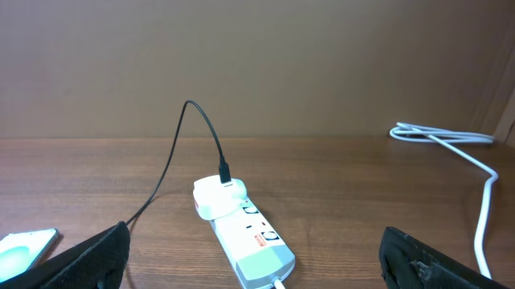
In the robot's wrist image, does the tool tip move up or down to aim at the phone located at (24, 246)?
Down, in the camera frame.
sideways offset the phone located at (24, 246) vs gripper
29.5 centimeters left, more or less.
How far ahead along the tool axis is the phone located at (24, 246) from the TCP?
17.2 centimeters from the fingertips.
